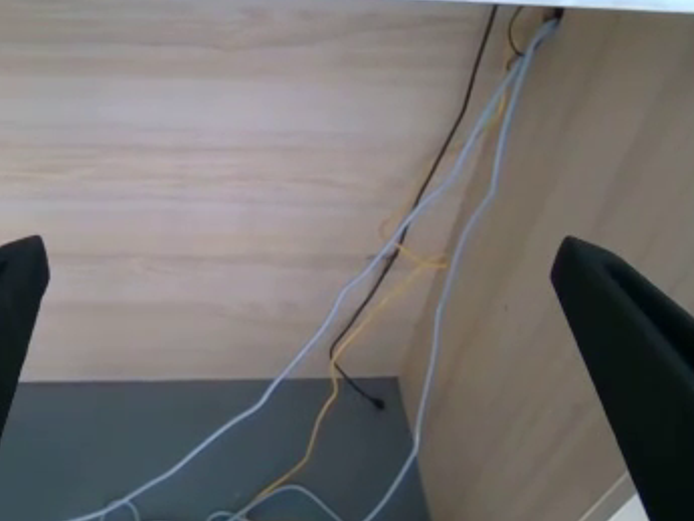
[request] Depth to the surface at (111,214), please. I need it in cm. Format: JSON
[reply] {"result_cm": 92.7}
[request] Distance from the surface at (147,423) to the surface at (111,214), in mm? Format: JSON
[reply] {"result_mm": 404}
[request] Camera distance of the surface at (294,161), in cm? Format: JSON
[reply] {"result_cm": 92.3}
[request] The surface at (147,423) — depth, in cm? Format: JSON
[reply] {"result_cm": 113.2}
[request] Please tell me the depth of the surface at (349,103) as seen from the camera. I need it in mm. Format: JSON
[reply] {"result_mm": 875}
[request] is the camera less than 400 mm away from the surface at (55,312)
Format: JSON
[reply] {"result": false}
